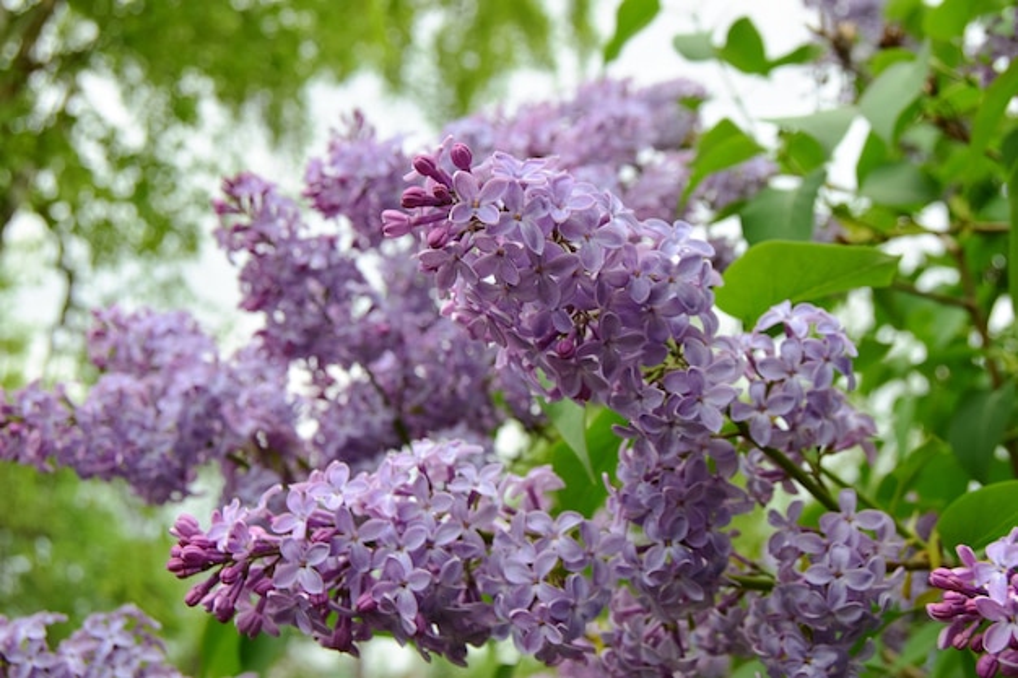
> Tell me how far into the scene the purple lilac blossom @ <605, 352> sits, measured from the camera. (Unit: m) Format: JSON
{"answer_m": 0.567}
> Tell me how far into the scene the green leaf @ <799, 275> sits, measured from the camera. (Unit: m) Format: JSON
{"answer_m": 0.652}
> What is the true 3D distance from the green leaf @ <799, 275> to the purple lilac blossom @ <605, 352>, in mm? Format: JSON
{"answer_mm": 112}
